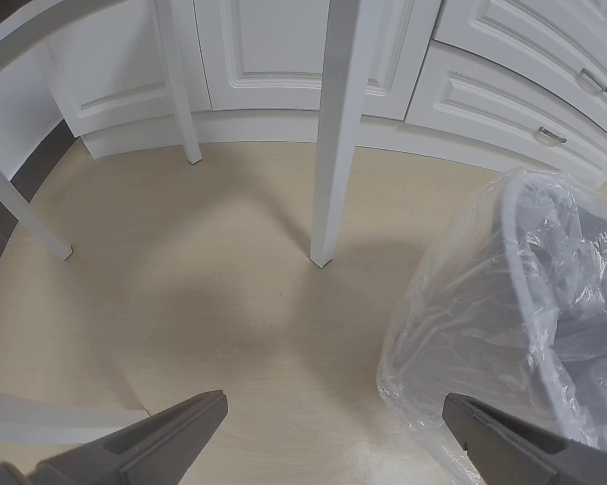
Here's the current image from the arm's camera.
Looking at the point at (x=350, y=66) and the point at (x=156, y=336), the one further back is the point at (x=156, y=336).
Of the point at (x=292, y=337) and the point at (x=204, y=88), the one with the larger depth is the point at (x=204, y=88).
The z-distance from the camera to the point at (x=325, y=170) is 8.7 inches.
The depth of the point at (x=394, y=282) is 13.4 inches.
